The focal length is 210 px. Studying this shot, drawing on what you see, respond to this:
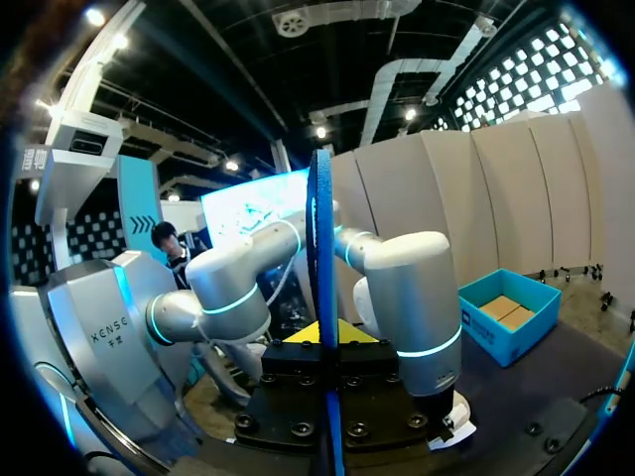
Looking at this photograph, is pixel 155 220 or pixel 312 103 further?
pixel 312 103

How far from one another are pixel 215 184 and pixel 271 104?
3091mm

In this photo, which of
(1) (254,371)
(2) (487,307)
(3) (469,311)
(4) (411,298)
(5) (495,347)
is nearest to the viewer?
(4) (411,298)

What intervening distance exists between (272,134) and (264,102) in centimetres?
121.3

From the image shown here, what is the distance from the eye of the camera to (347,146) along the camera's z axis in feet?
23.074

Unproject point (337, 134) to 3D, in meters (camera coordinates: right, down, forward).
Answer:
(0.207, -3.803, 6.558)

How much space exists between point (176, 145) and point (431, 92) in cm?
759.4

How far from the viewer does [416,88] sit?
4.575m

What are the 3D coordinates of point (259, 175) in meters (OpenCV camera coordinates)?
(-2.525, -2.402, 6.713)

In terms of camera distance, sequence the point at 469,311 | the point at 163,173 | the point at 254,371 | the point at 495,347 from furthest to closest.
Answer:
the point at 163,173
the point at 254,371
the point at 469,311
the point at 495,347

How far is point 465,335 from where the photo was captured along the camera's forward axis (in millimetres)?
616

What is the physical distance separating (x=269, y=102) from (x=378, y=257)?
5959mm

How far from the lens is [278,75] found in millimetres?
3627

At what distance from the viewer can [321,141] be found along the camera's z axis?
664.6 cm

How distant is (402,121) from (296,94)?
3731 mm

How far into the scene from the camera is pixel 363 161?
1847 mm

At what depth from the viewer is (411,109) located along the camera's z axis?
5397 mm

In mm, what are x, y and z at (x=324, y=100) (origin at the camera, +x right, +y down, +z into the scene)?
(-203, -4194, 5083)

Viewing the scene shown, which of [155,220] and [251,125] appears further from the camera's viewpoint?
[251,125]

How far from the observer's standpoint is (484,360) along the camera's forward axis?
1.495ft

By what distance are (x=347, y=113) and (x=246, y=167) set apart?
371.9 cm

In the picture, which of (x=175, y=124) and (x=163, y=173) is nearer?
(x=175, y=124)

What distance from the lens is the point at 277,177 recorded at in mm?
1759
